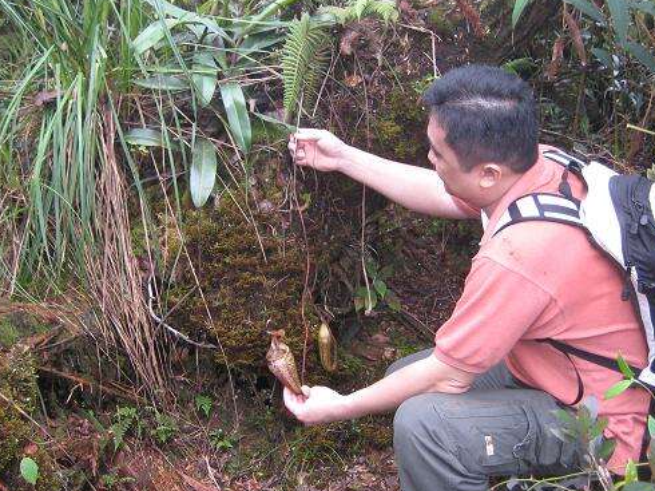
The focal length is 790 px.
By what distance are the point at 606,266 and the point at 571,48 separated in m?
1.83

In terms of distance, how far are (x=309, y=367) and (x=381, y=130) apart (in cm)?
102

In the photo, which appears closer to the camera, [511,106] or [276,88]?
[511,106]

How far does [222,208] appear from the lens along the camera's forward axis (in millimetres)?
3072

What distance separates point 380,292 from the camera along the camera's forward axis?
338cm

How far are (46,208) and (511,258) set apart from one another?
5.57 feet

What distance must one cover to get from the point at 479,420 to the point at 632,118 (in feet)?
6.15

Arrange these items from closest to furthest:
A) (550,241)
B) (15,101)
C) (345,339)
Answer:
1. (550,241)
2. (15,101)
3. (345,339)

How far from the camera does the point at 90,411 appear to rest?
2793 mm

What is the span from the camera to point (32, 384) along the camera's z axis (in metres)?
2.56

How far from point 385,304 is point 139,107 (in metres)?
1.38

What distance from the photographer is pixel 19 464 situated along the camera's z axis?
7.81 feet

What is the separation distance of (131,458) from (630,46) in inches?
95.3

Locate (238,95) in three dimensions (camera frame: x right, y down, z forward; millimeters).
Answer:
(-348, -587, 3064)

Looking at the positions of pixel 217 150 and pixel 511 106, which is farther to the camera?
pixel 217 150

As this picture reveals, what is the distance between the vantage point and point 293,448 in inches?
122

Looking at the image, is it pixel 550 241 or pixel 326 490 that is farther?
pixel 326 490

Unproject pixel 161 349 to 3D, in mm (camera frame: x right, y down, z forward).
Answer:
(-634, 397, 2989)

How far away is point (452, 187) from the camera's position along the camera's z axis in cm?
248

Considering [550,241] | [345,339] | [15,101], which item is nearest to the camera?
[550,241]

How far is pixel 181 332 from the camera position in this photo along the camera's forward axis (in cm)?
302

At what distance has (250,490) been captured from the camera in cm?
301

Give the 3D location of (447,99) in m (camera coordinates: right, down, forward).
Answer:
(0.36, -0.44, 2.38)
